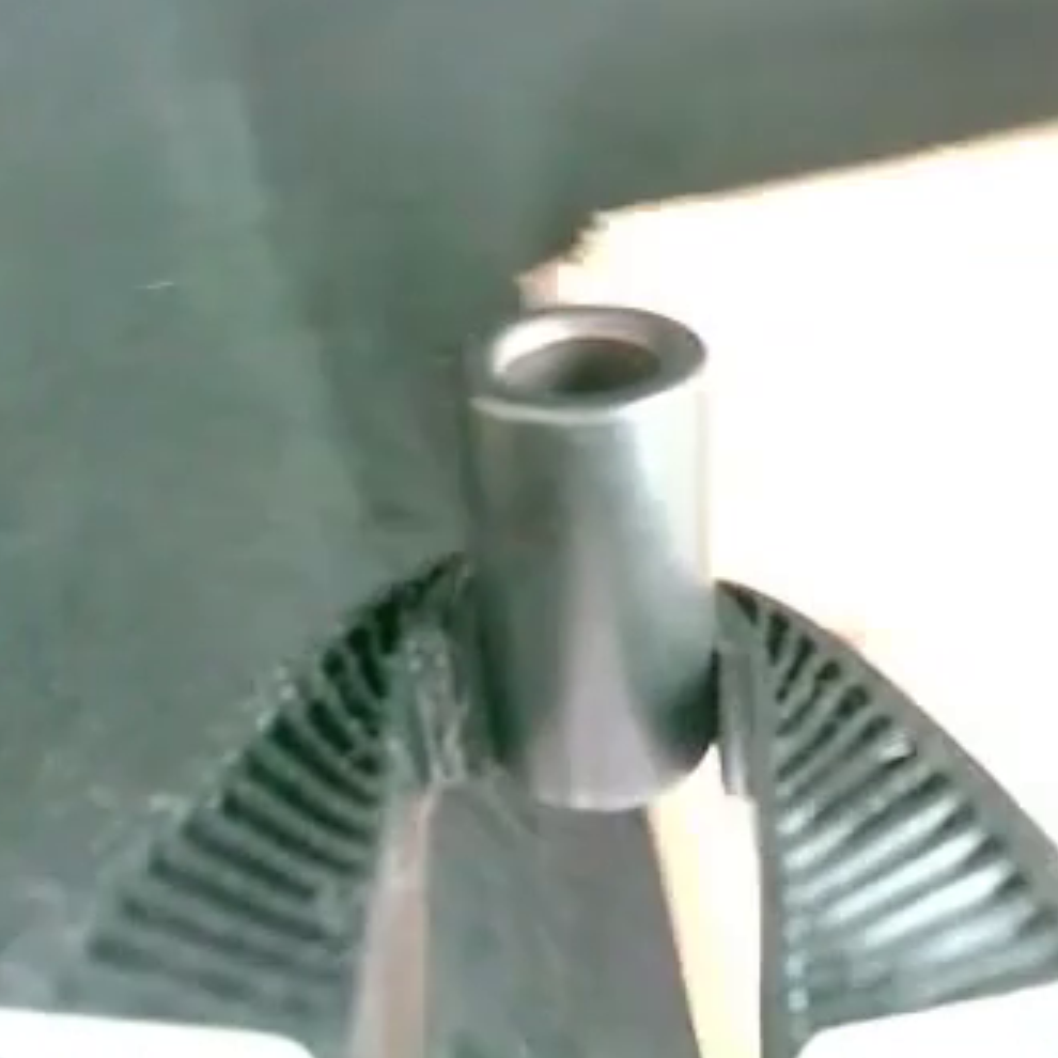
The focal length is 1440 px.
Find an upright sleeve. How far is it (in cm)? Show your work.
Position in the image: (588, 498)
Edges: (585, 307), (604, 810)
Apparent span = √((604 - 585)² + (810 - 307)²) = 503 px
Physical span ≈ 4.3 cm
Distance from the camera = focal length × physical span / apparent span = 1440 × 4.3 / 503 = 12.3 cm
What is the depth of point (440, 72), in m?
0.228
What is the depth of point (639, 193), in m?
0.239
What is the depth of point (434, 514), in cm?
23.3
